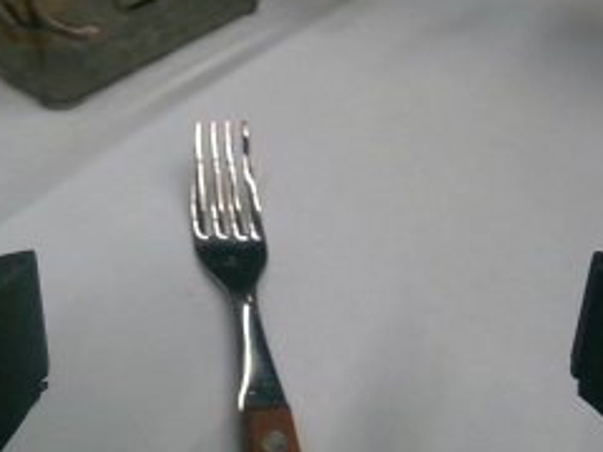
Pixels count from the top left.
Of the fork at x=229, y=234 and the surface at x=71, y=335, the one with the larger depth is the fork at x=229, y=234.
Looking through the camera, the surface at x=302, y=151 is about 9 inches away.
Seen from the camera, the surface at x=395, y=317 lies at a depth of 7 inches.
Between the surface at x=229, y=61 and the surface at x=285, y=217, the more distant from the lens is the surface at x=229, y=61.
